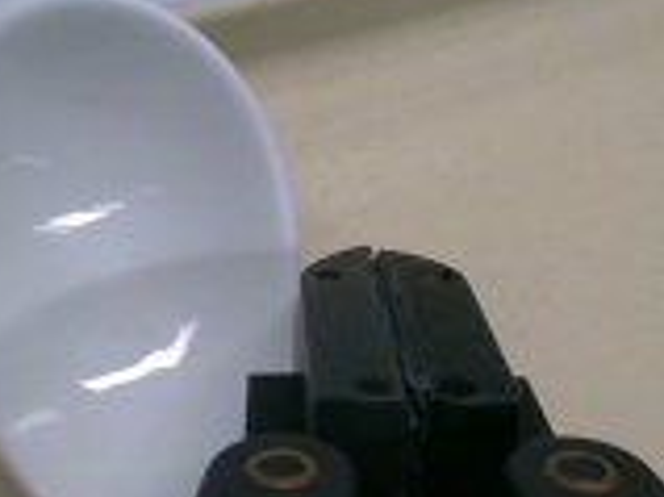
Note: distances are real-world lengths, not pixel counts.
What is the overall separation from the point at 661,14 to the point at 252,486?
12.4cm

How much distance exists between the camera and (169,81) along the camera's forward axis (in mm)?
117

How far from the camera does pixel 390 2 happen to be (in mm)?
134

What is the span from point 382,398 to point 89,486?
3.3 cm

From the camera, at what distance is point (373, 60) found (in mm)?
136

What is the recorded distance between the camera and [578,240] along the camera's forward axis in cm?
13.8

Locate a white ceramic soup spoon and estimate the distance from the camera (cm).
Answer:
(98, 261), 11.1 cm

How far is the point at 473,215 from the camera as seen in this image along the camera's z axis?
13.3 cm

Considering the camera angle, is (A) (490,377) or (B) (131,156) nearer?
(A) (490,377)

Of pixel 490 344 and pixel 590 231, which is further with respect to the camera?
pixel 590 231

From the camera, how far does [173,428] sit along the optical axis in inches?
3.60

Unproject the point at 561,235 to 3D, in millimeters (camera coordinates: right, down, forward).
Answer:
(34, -2, 137)

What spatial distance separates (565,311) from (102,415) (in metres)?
0.070

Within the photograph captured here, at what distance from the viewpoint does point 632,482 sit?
0.237 feet

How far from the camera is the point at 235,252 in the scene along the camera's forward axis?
0.103m

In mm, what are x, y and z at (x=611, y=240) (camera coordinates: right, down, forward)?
(42, -1, 140)

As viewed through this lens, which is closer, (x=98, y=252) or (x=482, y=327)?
(x=482, y=327)
